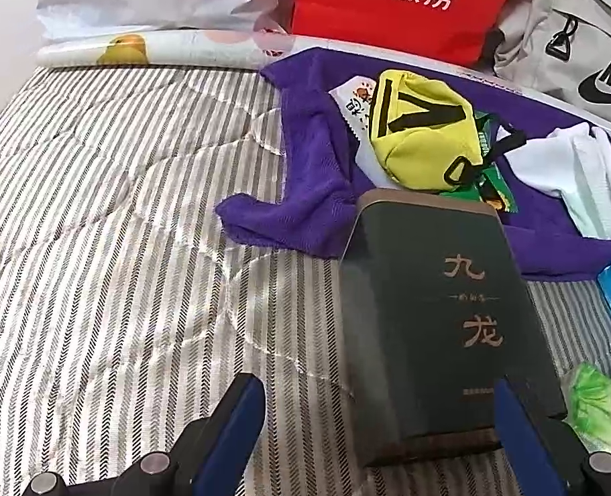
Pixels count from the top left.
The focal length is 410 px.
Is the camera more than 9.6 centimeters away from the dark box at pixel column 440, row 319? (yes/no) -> yes
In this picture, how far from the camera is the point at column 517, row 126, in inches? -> about 14.9 inches
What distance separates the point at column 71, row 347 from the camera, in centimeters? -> about 18.9 centimeters
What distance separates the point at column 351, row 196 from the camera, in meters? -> about 0.223 meters
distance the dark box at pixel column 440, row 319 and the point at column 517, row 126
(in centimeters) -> about 32.0 centimeters
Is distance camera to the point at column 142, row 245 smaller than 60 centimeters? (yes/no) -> yes
